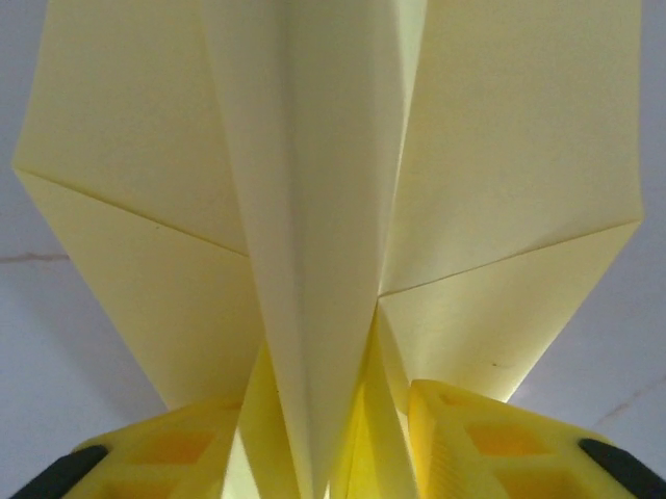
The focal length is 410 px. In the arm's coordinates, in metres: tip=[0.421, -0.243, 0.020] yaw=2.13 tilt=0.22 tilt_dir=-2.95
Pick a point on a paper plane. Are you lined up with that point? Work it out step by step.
Paper plane: pixel (323, 208)
Spot straight below the gripper: (340, 401)
Error right in the picture: about -0.002 m
Error up in the picture: about 0.045 m
Picture right, in the arm's axes = (cos(yaw), sin(yaw)) = (cos(2.13), sin(2.13)) = (-0.531, 0.848)
Picture up, in the arm's axes = (-sin(yaw), cos(yaw)) = (-0.848, -0.531)
Move = error right * picture right + error up * picture up = -0.002 * (-0.531, 0.848) + 0.045 * (-0.848, -0.531) = (-0.037, -0.026) m
New position = tip + move = (0.421, -0.243) + (-0.037, -0.026) = (0.384, -0.269) m
Length of the move = sqrt((-0.037)^2 + (-0.026)^2) = 0.045 m
Lined up (within 0.02 m)? 0.045 >= 0.02, so no
